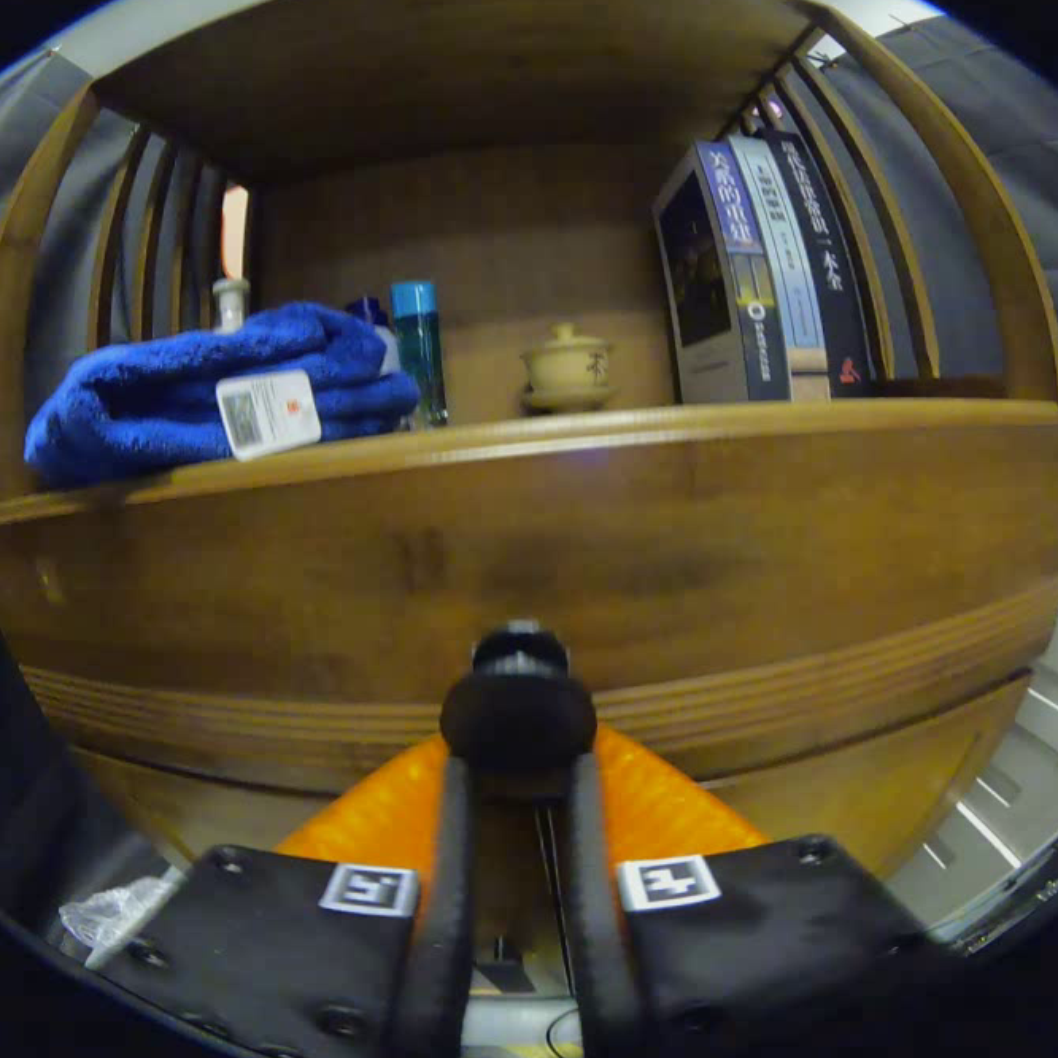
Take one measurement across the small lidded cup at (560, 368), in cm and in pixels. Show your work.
True size ≈ 6.9 cm
Endpoints: (527, 371), (608, 365)
Size in pixels = sqrt((608 - 527)^2 + (371 - 365)^2) = 81 px
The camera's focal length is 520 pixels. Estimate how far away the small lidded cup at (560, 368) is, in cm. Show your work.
Distance = focal length * true size / size in pixels = 520 * 6.9 / 81 = 44.3 cm
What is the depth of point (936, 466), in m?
0.144
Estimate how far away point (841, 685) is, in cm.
16.1
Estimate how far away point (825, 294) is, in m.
0.299
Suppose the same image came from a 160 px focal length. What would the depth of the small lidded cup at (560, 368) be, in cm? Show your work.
Distance = focal length * true size / size in pixels = 160 * 6.9 / 81 = 13.6 cm
